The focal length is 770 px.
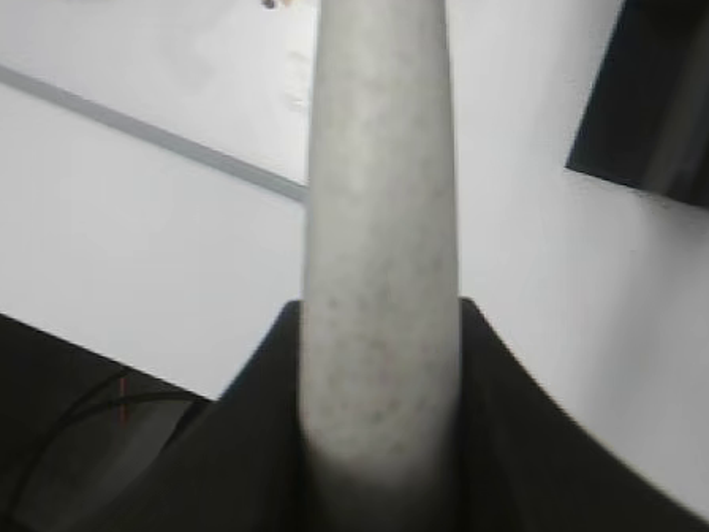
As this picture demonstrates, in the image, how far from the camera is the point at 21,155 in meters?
0.41

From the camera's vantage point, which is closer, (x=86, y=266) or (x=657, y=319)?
(x=657, y=319)

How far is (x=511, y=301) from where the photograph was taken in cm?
35.2

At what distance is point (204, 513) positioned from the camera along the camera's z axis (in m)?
0.07

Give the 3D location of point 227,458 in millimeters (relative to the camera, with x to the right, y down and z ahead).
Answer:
(-13, 19, 80)

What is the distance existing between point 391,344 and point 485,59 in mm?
278

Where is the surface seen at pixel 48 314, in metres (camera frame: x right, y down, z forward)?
(-0.158, 0.024, 0.415)

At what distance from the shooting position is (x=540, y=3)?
0.33m

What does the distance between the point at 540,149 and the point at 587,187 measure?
2.7cm

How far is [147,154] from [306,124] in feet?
0.28

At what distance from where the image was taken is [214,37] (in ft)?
1.21

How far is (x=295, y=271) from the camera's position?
0.38 metres

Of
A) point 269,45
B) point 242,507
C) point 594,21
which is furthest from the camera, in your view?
point 269,45

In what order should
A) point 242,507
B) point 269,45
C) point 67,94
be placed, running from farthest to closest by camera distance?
1. point 67,94
2. point 269,45
3. point 242,507

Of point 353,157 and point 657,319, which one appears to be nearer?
point 353,157

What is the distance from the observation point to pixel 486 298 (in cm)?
35.5

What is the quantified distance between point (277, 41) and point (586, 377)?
209 millimetres

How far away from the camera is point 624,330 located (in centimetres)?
34.0

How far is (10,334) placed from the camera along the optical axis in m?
1.18

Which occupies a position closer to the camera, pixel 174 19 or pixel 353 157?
pixel 353 157

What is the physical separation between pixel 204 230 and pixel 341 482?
30.7 cm

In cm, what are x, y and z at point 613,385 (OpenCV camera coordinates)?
(11.4, 5.2, 34.4)
